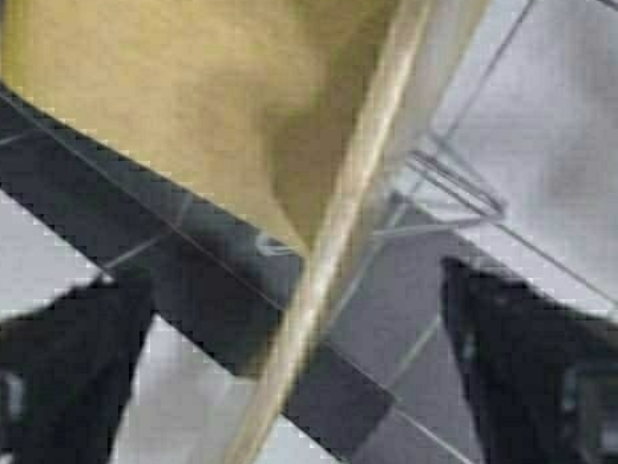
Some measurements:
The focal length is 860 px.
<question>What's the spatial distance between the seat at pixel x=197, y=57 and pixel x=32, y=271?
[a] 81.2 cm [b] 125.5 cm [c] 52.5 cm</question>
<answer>[c]</answer>
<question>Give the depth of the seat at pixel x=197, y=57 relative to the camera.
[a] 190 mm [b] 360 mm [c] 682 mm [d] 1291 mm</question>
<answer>[c]</answer>
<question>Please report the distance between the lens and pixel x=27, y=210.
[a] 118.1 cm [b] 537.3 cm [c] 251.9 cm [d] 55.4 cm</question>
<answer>[a]</answer>
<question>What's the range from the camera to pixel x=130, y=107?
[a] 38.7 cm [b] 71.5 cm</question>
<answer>[b]</answer>
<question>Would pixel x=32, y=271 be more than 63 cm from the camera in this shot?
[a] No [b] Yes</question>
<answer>[b]</answer>
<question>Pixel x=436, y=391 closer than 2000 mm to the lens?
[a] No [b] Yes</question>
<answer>[b]</answer>
